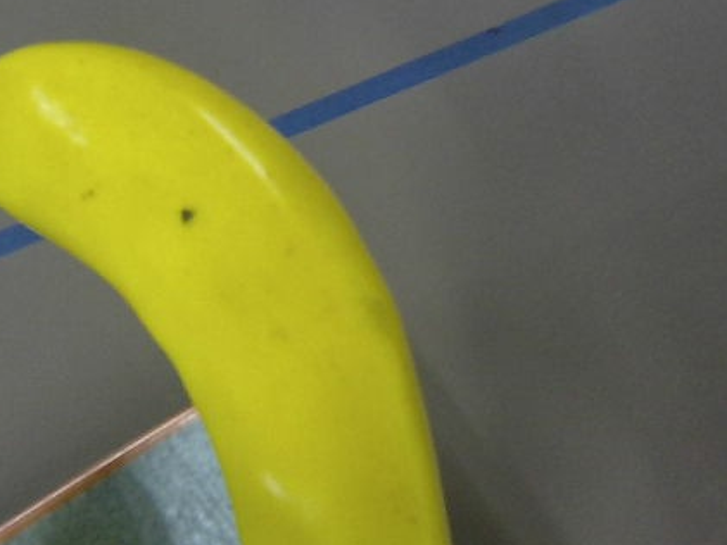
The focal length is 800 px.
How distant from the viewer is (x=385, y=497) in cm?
11.0

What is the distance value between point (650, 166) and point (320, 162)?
10.2cm

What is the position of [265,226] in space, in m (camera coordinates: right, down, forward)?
(-0.014, -0.007, 0.114)

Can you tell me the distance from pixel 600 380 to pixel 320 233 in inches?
6.29

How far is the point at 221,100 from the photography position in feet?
0.413

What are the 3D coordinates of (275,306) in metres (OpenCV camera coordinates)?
(-0.012, 0.005, 0.111)

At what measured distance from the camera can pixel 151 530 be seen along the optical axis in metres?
0.213

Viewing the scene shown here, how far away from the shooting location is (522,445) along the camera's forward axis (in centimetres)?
24.9

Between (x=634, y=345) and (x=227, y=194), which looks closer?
(x=227, y=194)

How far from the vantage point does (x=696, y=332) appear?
0.249m

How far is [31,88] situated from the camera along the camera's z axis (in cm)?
12.7

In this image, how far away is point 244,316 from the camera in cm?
11.2

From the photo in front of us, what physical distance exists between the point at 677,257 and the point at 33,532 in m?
0.202

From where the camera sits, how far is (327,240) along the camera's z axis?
0.114 metres

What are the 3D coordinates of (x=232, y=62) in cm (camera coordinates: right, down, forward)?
(-4.3, -7.0, 26.0)

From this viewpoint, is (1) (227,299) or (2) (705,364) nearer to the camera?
(1) (227,299)

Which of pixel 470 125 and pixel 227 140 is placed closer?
pixel 227 140

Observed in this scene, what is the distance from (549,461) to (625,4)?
0.144m

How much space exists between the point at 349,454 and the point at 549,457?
15.4 centimetres

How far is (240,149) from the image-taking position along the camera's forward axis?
12.0 centimetres

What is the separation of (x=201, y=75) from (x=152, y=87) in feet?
0.461
